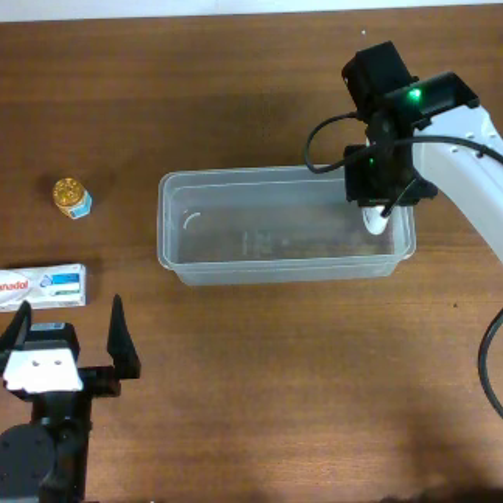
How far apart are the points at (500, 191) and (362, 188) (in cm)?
26.2
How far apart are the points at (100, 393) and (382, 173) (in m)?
0.37
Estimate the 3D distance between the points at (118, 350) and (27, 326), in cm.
12.8
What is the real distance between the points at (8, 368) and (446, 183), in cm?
45.8
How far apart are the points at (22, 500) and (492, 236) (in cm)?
43.7
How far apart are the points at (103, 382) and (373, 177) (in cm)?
35.4
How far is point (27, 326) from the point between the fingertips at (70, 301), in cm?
5.3
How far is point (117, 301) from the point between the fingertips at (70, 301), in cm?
5.5
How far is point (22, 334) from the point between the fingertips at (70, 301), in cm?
6.1
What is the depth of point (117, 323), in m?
0.73
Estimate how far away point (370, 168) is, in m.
0.77
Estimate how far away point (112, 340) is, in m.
0.72
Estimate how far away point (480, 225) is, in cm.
57.3
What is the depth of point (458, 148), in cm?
57.8
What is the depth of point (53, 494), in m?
0.62
